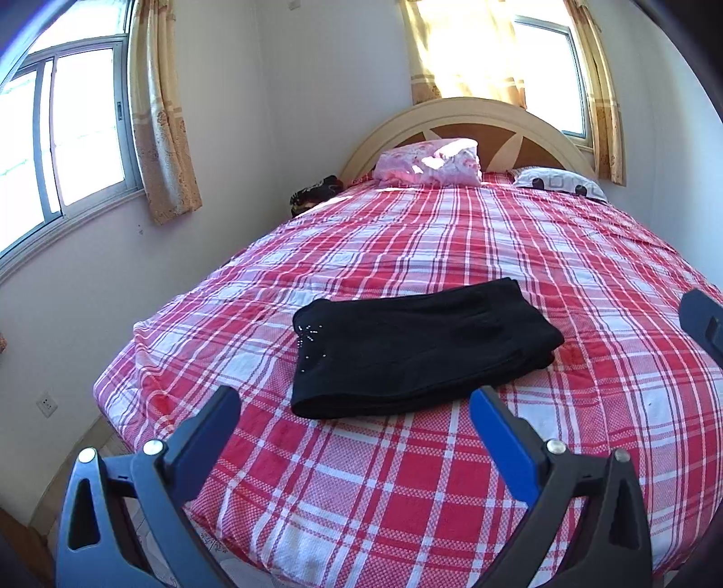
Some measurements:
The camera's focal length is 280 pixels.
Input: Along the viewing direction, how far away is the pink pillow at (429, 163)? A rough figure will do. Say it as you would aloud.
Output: one thousand one hundred seventy-one millimetres
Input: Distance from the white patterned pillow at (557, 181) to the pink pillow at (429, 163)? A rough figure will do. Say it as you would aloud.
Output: seven hundred thirty-one millimetres
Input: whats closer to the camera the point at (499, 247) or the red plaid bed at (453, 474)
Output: the red plaid bed at (453, 474)
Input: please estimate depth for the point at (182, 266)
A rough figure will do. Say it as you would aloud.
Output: one thousand two hundred fifty-seven millimetres
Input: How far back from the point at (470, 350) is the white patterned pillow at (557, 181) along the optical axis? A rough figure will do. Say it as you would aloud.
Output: eight hundred millimetres
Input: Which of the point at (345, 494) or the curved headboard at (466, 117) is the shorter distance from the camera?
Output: the point at (345, 494)
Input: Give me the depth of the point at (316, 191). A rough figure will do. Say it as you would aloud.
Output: one thousand six hundred thirteen millimetres
